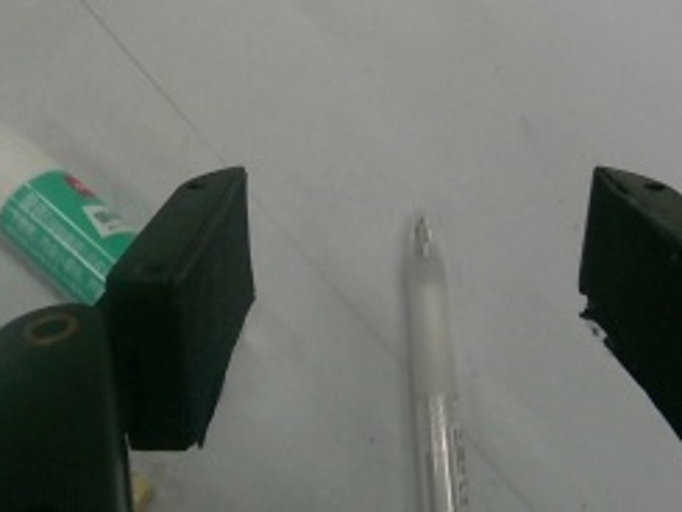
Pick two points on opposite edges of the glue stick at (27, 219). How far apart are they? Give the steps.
Real size ≈ 2.6 cm
Edges: (6, 245), (67, 173)
Size in the image = sqrt((67 - 6)^2 + (245 - 173)^2) = 94 px
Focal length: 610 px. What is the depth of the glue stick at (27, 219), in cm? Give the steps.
Depth = focal length * real size / size in the image = 610 * 2.6 / 94 = 16.9 cm
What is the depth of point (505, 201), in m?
0.20
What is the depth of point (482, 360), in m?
0.17
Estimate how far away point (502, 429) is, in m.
0.17
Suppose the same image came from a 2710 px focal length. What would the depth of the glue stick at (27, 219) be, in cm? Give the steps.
Depth = focal length * real size / size in the image = 2710 * 2.6 / 94 = 75.0 cm
